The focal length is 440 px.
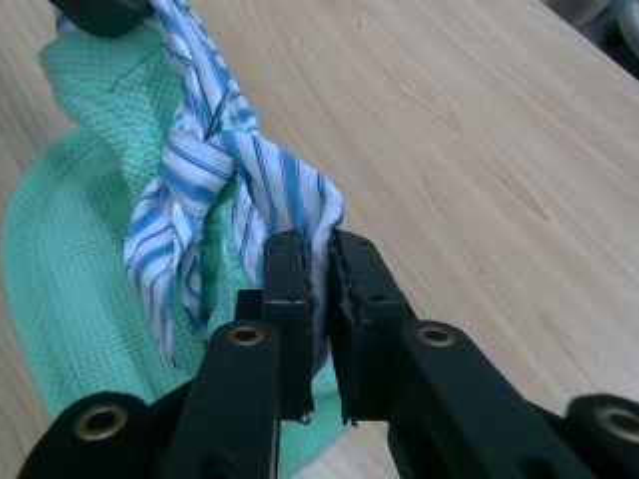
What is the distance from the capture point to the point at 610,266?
0.826ft

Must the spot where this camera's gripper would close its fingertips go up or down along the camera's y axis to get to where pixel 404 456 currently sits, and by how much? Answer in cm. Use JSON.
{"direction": "down", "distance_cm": 2.8}

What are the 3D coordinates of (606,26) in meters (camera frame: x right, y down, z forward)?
(0.970, -0.725, 1.567)

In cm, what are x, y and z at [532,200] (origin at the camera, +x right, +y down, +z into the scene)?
(12.1, -2.2, 26.1)

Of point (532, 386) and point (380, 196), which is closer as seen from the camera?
point (532, 386)

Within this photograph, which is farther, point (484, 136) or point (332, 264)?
point (484, 136)

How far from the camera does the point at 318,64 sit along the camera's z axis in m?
0.268

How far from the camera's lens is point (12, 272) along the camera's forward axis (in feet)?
0.517

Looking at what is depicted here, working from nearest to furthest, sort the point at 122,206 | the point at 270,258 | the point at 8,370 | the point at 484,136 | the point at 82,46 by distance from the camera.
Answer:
the point at 270,258 → the point at 82,46 → the point at 8,370 → the point at 122,206 → the point at 484,136

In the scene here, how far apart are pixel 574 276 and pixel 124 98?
233 mm

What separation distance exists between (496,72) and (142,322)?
0.286 m

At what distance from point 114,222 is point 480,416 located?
6.50 inches

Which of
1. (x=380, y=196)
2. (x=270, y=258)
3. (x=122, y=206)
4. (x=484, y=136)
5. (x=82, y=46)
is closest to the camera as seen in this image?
(x=270, y=258)

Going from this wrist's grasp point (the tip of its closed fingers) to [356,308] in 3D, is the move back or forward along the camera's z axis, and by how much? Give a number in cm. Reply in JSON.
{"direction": "back", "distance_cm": 3.8}

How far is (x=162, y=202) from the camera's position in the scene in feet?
0.341

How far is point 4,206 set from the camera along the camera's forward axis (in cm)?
17.2

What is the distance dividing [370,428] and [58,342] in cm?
12.3

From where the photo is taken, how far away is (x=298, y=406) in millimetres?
75

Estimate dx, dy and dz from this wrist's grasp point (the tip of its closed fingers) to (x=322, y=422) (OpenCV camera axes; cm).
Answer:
(0.3, 6.2, 5.1)

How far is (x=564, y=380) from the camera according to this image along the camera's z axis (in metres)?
0.209

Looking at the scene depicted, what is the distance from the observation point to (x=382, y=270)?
83 mm

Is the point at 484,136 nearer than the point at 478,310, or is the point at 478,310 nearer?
the point at 478,310

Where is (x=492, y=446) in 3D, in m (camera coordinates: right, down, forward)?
(0.019, 0.023, 0.051)

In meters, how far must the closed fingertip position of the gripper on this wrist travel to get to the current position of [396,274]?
0.105

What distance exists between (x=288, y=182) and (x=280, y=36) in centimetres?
21.7

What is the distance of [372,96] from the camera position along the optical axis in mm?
267
